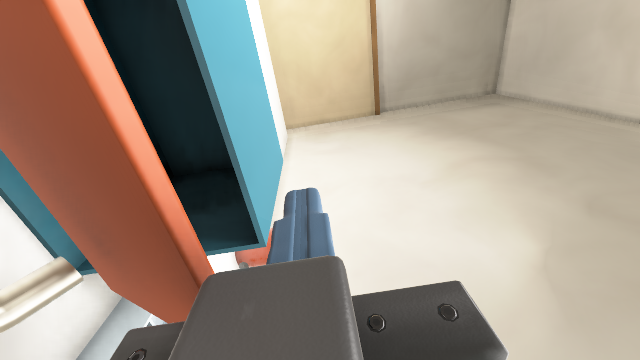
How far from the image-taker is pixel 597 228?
71.4 cm

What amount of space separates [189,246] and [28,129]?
80 mm

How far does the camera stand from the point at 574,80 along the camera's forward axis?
1.54 metres

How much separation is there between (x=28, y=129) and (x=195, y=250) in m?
0.08

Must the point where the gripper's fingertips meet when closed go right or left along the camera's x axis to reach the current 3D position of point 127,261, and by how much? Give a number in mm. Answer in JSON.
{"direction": "left", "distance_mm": 86}

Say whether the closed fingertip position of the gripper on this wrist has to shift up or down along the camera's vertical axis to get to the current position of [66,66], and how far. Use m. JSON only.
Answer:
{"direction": "up", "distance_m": 0.046}

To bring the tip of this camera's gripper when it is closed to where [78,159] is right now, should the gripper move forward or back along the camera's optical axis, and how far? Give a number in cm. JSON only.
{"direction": "back", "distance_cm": 6.9}

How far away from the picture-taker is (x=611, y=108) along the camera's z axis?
4.514 feet

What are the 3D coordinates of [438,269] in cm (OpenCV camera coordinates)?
(32.0, 24.2, 67.2)

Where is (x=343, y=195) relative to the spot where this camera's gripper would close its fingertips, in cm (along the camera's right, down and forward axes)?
(11.1, 5.0, 92.4)

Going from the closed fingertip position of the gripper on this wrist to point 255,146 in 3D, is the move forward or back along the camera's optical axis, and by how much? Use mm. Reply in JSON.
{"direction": "forward", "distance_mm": 81}

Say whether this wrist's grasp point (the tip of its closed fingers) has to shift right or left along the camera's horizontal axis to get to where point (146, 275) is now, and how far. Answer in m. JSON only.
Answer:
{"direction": "left", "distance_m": 0.074}

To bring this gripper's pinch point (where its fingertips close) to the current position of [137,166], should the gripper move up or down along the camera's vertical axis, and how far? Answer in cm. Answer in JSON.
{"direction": "up", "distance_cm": 2.1}

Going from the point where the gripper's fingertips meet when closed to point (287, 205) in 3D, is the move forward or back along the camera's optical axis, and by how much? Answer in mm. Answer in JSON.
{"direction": "back", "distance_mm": 22}

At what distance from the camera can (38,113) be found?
0.08 m

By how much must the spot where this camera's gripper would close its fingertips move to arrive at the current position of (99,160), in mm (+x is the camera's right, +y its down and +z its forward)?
(-62, -24, -77)

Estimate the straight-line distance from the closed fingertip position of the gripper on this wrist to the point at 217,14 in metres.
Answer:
0.16

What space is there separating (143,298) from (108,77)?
0.14 meters

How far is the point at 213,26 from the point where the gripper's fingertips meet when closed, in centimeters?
14.3

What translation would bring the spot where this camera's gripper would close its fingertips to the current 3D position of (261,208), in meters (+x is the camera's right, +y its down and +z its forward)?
(-0.044, 0.008, 0.068)
